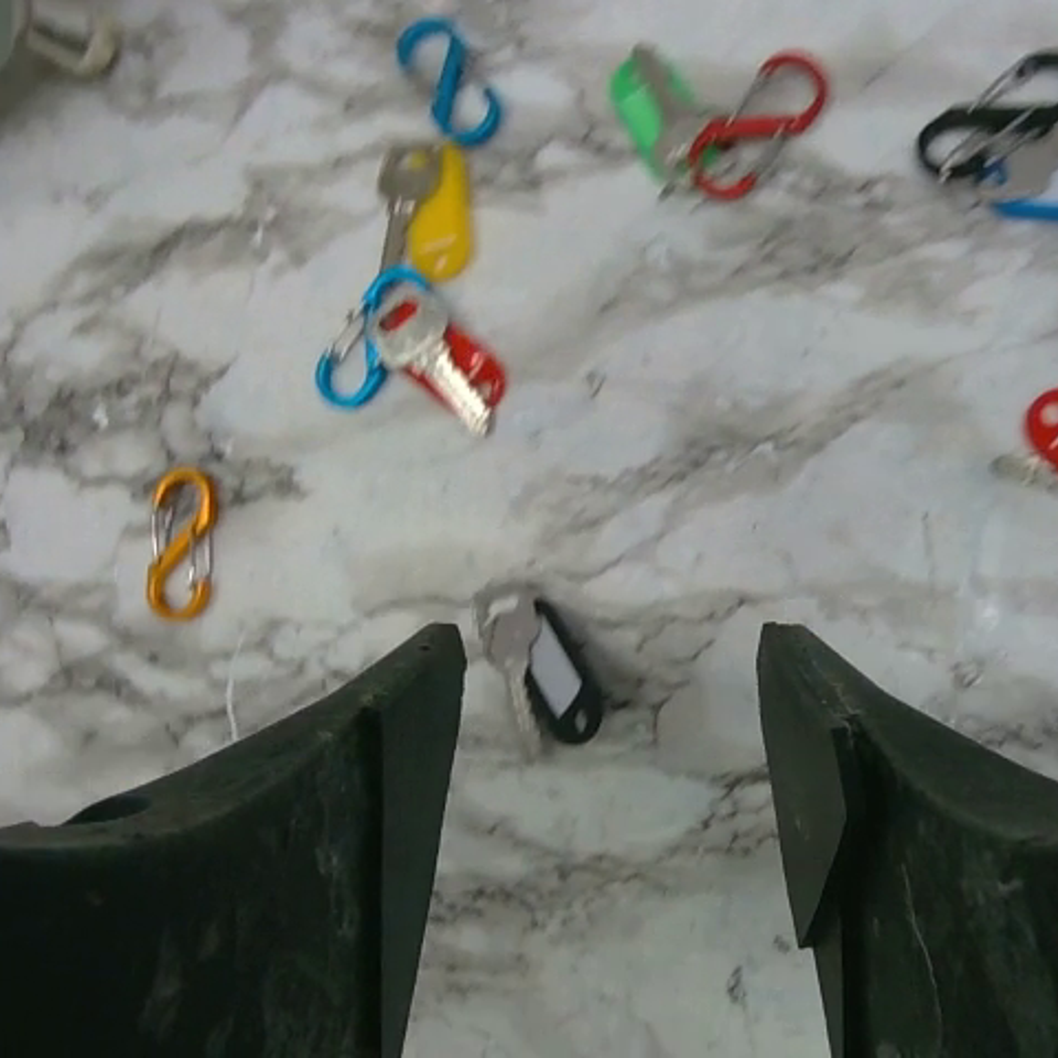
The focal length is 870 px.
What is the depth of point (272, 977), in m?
0.071
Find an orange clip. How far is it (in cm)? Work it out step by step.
Position in the image: (173, 545)
Opposite edges: (176, 620), (187, 468)
Apparent span = sqrt((187 - 176)^2 + (620 - 468)^2) = 152 px
Real span ≈ 5.1 cm
Distance = focal length * real span / apparent span = 870 * 5.1 / 152 = 29.2 cm
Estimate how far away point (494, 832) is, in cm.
25.7
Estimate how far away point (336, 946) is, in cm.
8.6
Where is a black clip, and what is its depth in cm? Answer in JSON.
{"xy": [995, 131], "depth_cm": 24.7}
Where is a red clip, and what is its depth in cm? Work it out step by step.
Position in the image: (721, 133)
Opposite edges: (699, 190), (814, 62)
Apparent span = sqrt((814 - 699)^2 + (190 - 62)^2) = 172 px
Real span ≈ 5.2 cm
Distance = focal length * real span / apparent span = 870 * 5.2 / 172 = 26.3 cm
